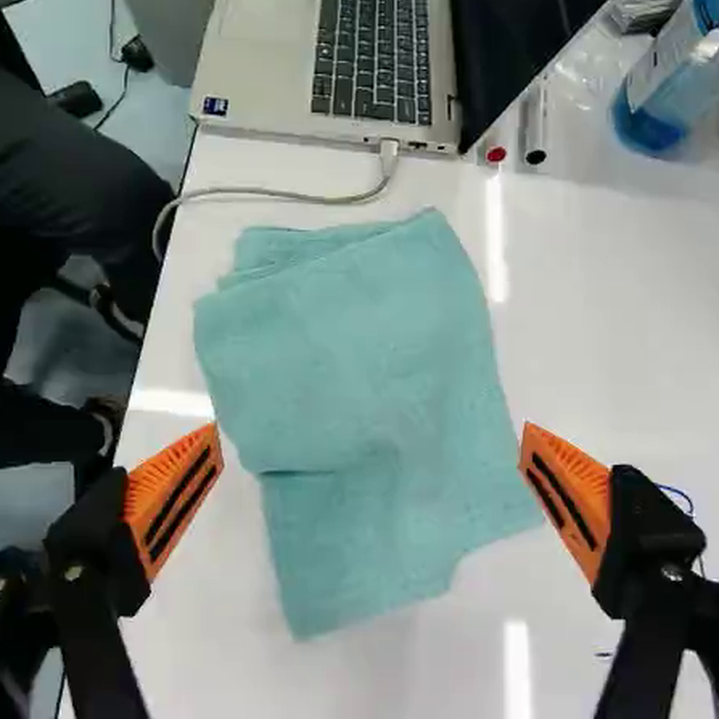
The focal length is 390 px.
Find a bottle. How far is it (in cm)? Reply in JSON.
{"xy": [695, 45], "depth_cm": 28.6}
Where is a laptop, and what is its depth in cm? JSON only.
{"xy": [349, 34], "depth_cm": 35.0}
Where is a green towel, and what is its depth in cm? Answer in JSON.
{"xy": [359, 414], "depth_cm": 21.9}
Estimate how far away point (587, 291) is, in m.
0.306
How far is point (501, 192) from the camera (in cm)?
32.8
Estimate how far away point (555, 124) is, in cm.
36.2
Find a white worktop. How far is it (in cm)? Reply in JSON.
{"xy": [639, 351], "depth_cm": 29.4}
